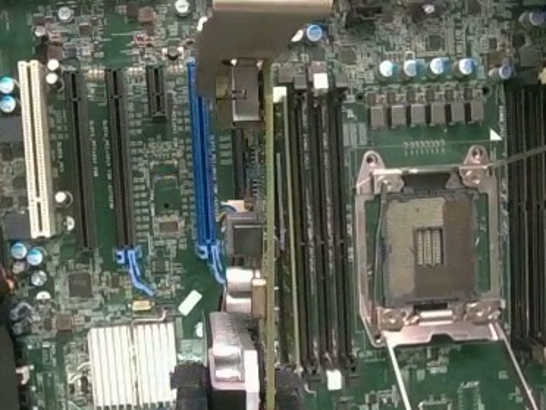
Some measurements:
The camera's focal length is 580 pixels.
### Planning a pinch grasp on the heatsink: how wide is it? I need it in centimetres. Just the number.
4

